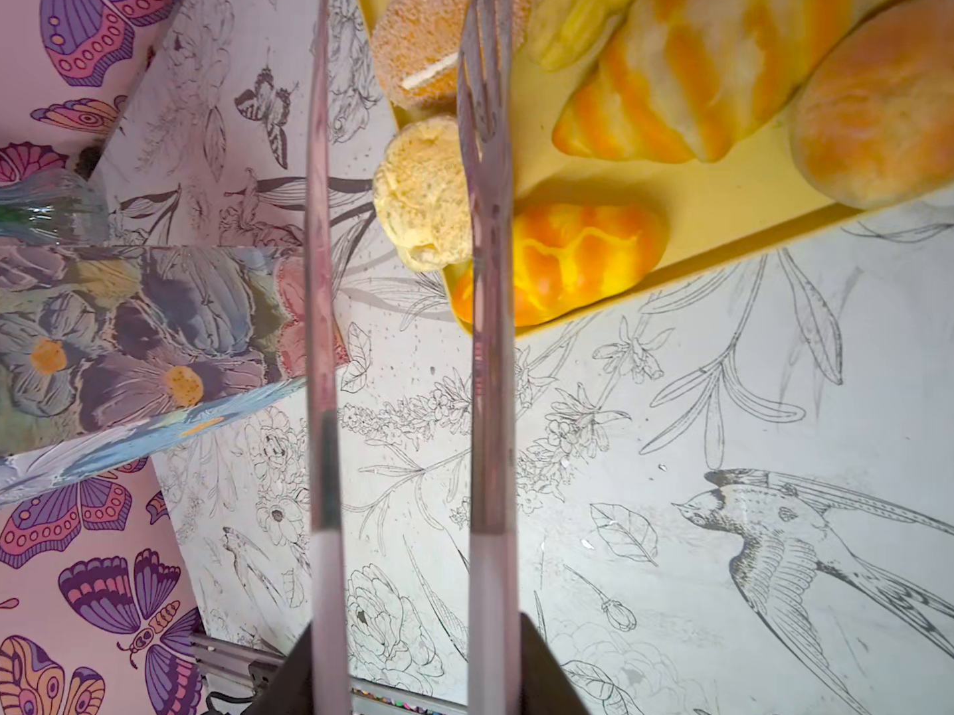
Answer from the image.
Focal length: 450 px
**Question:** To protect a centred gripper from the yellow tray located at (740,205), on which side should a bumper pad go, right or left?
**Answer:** right

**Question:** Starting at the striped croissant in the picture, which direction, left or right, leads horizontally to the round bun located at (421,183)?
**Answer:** left

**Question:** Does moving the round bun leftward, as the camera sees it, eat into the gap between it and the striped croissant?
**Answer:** no

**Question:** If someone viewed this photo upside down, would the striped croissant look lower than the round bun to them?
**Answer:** yes

